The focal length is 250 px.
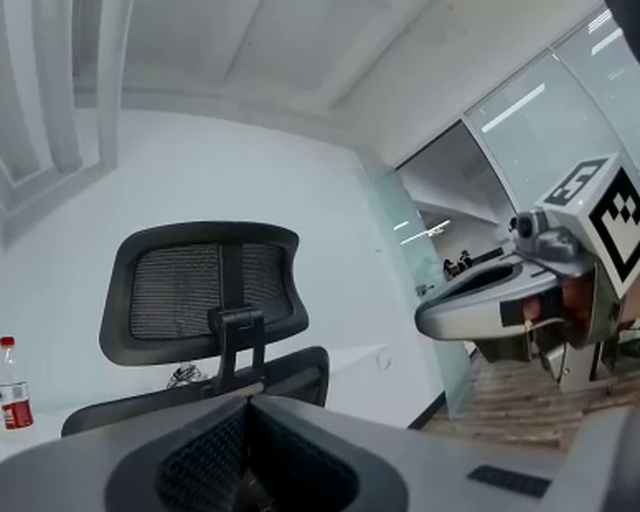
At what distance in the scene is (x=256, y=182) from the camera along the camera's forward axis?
1.48 meters

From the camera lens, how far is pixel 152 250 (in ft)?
0.84

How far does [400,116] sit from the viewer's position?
262.6 cm

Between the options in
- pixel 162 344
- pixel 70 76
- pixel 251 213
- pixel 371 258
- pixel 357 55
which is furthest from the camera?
pixel 357 55

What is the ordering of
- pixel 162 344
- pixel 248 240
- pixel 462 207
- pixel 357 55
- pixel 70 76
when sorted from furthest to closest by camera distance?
1. pixel 462 207
2. pixel 357 55
3. pixel 70 76
4. pixel 248 240
5. pixel 162 344

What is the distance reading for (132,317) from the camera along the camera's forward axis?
24.4cm

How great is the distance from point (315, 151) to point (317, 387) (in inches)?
76.27

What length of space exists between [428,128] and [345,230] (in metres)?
1.61

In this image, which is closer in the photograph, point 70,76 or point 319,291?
point 70,76

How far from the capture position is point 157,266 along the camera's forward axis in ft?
0.87

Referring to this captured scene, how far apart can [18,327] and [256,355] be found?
1.00 meters

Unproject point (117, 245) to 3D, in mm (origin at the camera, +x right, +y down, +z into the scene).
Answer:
(-848, -63, 831)

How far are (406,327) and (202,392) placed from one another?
1.84m

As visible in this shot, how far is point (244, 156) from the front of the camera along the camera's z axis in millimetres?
1519

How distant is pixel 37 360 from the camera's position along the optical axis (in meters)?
0.46

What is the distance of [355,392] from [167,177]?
5.154 ft

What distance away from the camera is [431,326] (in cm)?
16.3

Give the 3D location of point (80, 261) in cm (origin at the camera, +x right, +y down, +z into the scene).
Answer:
(-95.1, 0.6, 70.0)

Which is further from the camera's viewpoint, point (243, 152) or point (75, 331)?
point (243, 152)

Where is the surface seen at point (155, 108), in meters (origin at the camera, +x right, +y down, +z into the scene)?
(-1.029, -1.046, 1.313)

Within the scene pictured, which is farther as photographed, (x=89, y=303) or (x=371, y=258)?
(x=371, y=258)

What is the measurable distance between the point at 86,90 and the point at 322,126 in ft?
7.00

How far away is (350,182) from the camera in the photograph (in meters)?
2.18
